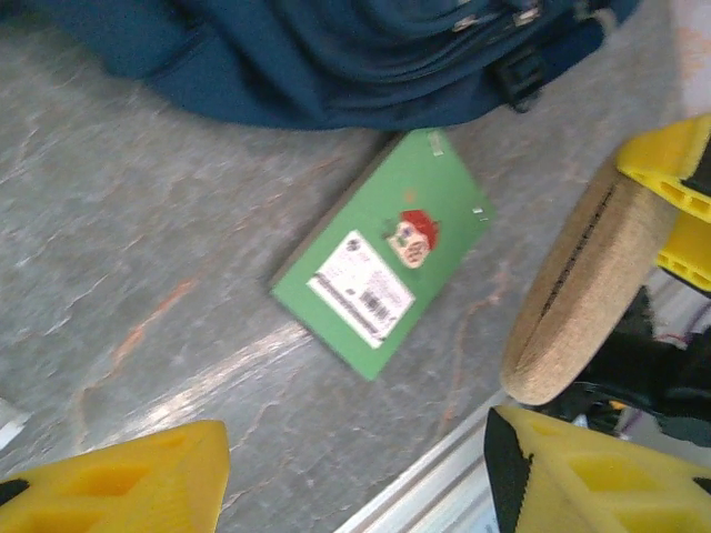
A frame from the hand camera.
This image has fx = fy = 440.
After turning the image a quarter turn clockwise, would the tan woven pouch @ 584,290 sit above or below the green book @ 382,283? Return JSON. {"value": "below"}
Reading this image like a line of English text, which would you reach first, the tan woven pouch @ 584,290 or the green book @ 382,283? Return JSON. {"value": "the green book"}
